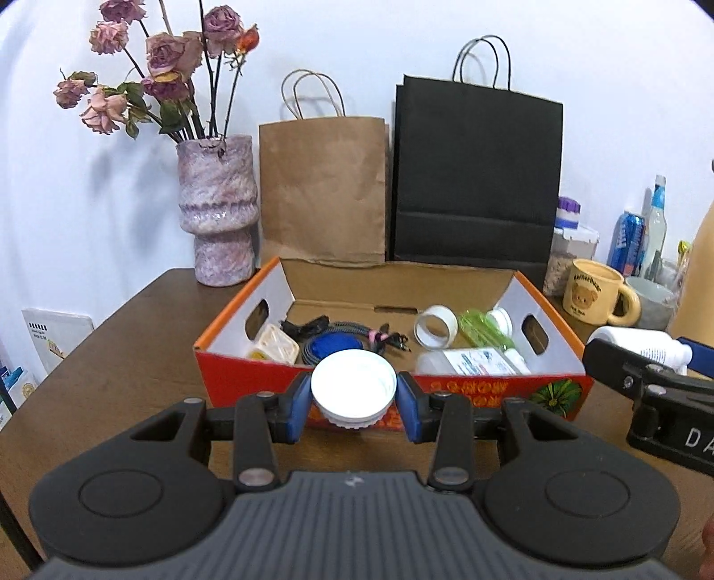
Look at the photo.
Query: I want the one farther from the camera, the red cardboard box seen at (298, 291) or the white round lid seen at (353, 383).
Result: the red cardboard box
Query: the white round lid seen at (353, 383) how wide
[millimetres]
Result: 36 mm
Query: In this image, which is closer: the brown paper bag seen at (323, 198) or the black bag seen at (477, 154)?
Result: the black bag
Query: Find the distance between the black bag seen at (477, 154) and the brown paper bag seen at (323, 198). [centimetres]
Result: 24.0 cm
